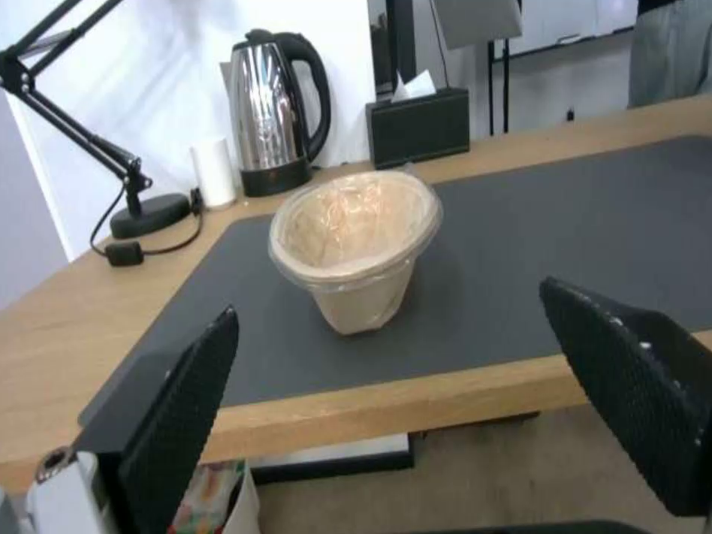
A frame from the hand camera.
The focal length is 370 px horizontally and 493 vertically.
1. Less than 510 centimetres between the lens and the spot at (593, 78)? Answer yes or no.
Yes.
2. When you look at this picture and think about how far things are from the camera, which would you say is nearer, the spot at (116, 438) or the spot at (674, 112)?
The spot at (116, 438).
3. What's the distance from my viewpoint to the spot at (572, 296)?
10.1 centimetres.
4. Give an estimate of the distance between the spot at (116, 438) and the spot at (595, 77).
325.2 centimetres.
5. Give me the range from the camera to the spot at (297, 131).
72.2 centimetres.
